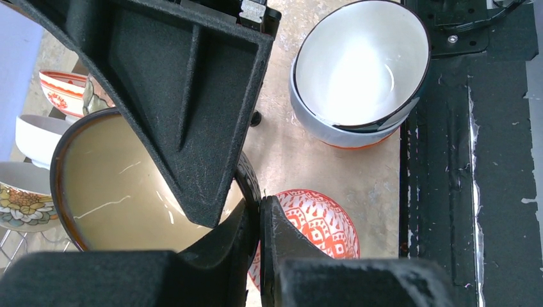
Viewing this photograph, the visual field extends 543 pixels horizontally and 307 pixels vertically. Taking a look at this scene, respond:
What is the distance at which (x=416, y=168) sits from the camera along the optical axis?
30.1 centimetres

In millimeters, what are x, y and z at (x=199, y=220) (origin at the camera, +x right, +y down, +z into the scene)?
(-31, 26, 111)

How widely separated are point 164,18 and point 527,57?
36.1 cm

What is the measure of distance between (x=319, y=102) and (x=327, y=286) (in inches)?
9.11

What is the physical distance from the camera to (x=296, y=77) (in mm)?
252

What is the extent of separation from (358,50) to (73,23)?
0.766 feet

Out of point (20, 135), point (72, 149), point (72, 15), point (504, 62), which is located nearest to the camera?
point (72, 15)

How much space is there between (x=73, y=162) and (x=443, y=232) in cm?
31.8

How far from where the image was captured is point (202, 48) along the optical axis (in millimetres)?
89

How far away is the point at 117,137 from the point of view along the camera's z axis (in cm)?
14.0

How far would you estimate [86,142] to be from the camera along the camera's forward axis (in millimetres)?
136

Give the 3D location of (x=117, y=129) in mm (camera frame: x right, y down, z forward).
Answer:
(-79, -13, 136)

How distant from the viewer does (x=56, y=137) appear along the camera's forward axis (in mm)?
312

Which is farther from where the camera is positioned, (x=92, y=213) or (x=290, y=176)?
(x=290, y=176)

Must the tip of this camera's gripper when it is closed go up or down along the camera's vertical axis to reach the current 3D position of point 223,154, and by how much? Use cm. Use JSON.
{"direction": "up", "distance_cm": 2.6}

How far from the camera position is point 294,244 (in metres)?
0.086

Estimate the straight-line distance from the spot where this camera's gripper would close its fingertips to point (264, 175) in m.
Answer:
0.209

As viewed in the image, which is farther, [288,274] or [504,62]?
[504,62]

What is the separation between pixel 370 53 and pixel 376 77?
2.3 cm

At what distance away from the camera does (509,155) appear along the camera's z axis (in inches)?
10.69

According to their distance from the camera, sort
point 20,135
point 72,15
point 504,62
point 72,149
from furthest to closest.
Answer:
point 20,135 → point 504,62 → point 72,149 → point 72,15

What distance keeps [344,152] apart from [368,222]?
8.5 centimetres

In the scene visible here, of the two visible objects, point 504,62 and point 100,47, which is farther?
point 504,62

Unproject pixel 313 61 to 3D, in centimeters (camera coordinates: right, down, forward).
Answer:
(3.6, -9.0, 26.0)

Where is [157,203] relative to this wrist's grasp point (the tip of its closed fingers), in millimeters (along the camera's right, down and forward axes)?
(-62, 3, 14)

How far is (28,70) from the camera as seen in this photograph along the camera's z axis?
578mm

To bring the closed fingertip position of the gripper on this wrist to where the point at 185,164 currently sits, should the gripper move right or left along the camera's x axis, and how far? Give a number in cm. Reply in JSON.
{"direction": "left", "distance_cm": 2.7}
